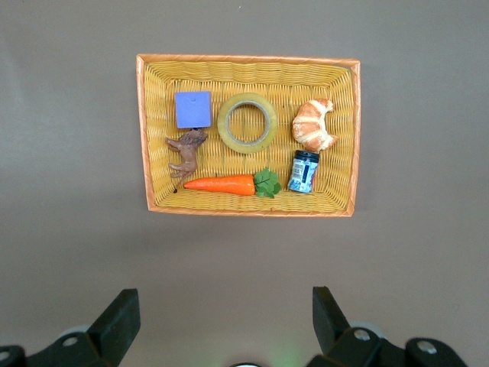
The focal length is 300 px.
Standing equally far from each, which of the yellow woven tray located at (287,80) or the tape would call for the longer focal length to fill the shot?
the tape

A slot cut to match the width of the yellow woven tray located at (287,80) is used for the tape. Is the slot too narrow or too wide for it?
too wide

